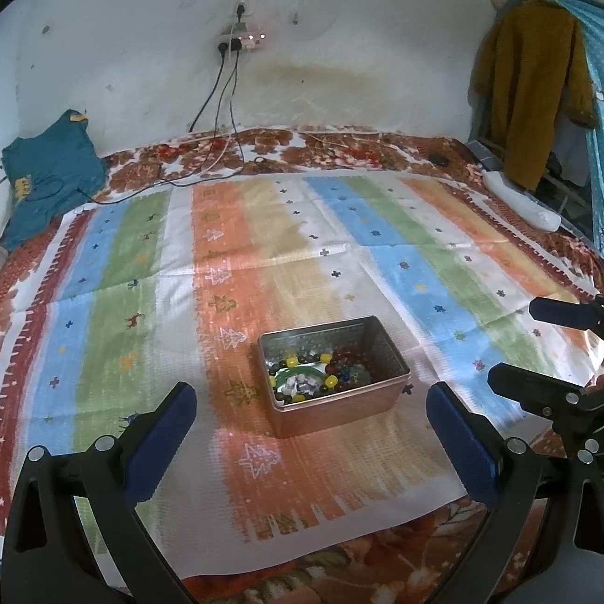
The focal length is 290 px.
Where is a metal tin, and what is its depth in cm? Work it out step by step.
Position in the image: (364, 334)
Edges: (325, 324), (344, 423)
Apparent span = sqrt((344 - 325)^2 + (423 - 324)^2) = 101 px
Physical span ≈ 11.3 cm
Distance from the camera = focal length * physical span / apparent span = 290 * 11.3 / 101 = 32.4 cm
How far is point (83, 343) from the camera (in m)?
0.320
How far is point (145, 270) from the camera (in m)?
0.440
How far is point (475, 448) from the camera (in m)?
0.069
